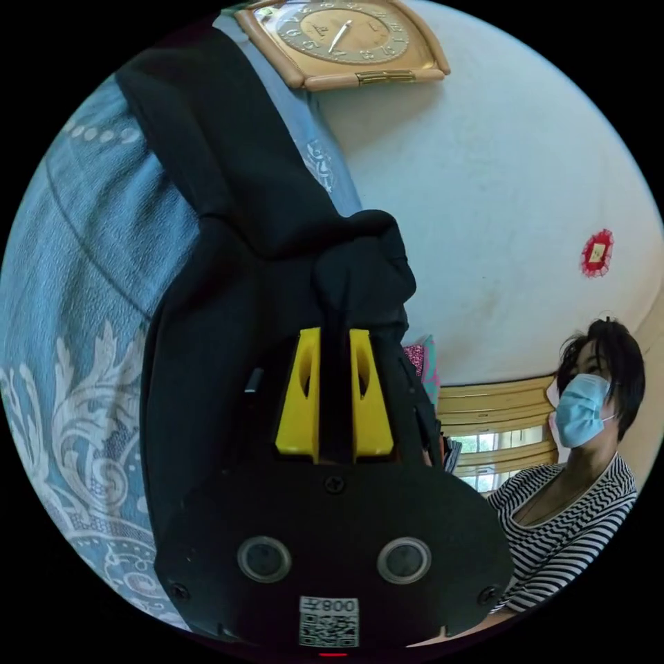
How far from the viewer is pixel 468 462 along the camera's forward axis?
1.27m

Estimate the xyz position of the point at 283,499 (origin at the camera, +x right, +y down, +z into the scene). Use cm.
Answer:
(-1.4, 4.5, 4.3)

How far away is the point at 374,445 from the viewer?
63 mm

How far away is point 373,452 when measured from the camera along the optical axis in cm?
6.1

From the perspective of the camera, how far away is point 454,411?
155.1cm

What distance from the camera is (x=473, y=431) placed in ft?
4.54

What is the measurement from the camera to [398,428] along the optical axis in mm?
68

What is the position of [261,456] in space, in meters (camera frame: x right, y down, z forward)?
(-0.026, 0.041, 0.058)

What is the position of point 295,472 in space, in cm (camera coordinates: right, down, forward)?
(-1.1, 4.0, 5.0)

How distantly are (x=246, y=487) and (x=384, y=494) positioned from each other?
40 mm

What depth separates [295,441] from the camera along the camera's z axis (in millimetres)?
64

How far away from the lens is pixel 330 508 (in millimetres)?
41

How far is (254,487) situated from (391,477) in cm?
4.1

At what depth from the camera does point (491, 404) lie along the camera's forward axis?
140.9cm
